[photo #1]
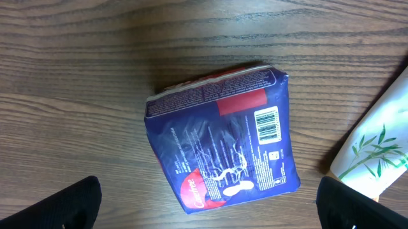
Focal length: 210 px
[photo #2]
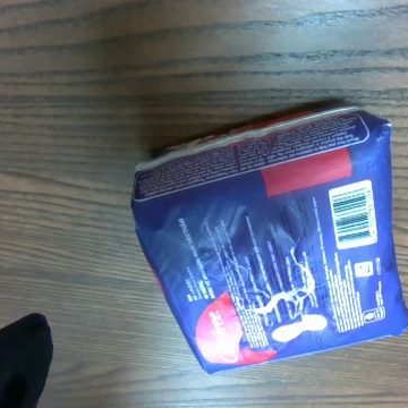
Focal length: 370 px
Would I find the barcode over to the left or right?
right
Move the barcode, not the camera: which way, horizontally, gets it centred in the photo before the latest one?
left
